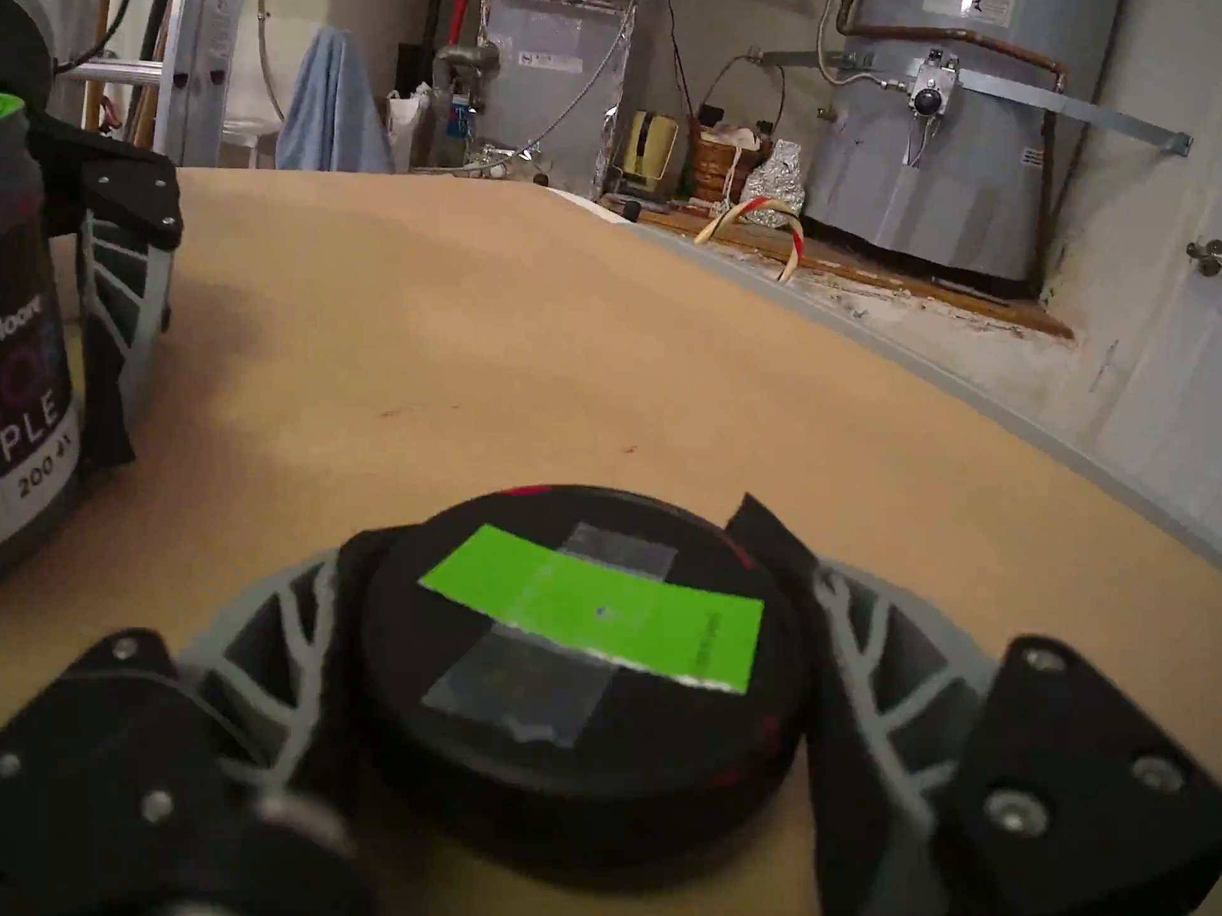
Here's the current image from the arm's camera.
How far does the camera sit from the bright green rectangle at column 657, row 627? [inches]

The depth is 3.5in.

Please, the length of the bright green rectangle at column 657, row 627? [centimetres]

Around 5.0cm long.

